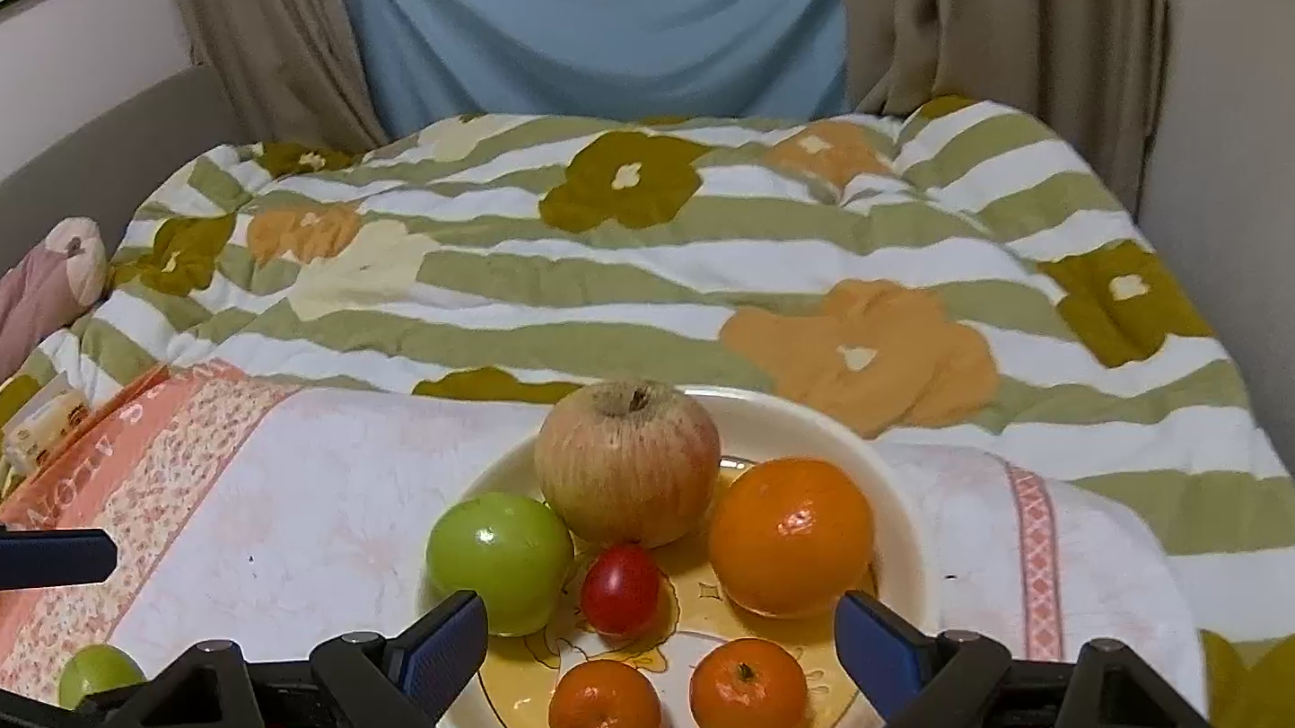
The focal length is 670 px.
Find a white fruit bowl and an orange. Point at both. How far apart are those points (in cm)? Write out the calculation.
White fruit bowl: pixel (499, 714), depth ≈ 23.1 cm
Orange: pixel (792, 536), depth ≈ 22.4 cm
Difference in the image plane ≈ 12.6 cm
Depth difference = 23.1 - 22.4 = 0.7 cm
Total distance = sqrt(difference in the image plane^2 + depth difference^2) = sqrt(12.6^2 + 0.7^2) = 12.6 cm
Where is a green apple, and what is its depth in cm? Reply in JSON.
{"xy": [503, 548], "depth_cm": 23.2}
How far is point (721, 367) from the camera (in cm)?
64.2
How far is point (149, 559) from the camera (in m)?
0.316
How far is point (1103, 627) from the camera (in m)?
0.221
